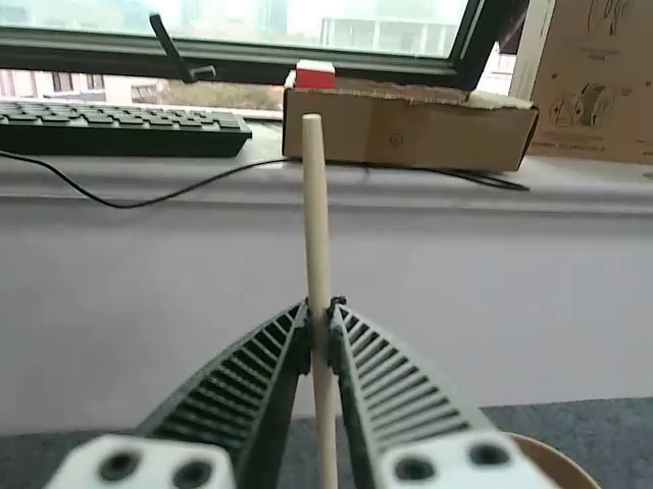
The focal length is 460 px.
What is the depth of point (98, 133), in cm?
31.2
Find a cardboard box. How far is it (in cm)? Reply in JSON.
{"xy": [374, 122], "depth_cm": 32.8}
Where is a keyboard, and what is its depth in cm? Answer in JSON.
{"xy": [35, 127], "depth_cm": 30.0}
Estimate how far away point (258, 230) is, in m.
0.380
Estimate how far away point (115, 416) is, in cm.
43.8
